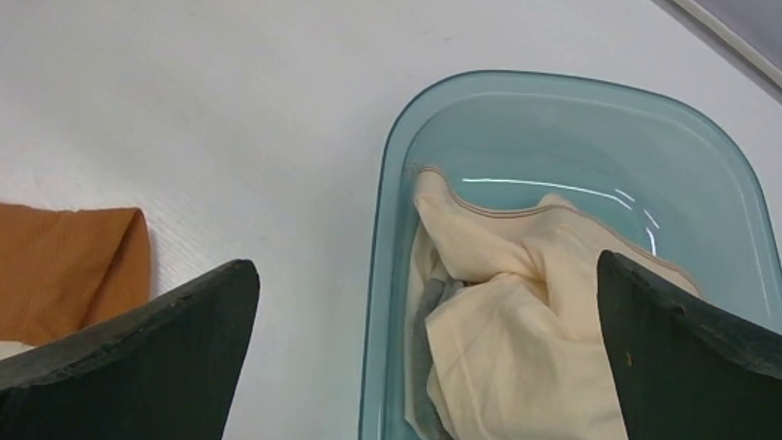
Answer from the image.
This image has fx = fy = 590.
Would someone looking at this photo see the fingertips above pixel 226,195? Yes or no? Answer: No.
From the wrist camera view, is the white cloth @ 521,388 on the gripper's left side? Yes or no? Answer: no
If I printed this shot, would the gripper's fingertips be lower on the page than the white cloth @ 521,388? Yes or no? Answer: No.
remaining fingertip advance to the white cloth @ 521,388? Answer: About 35 millimetres along the axis.
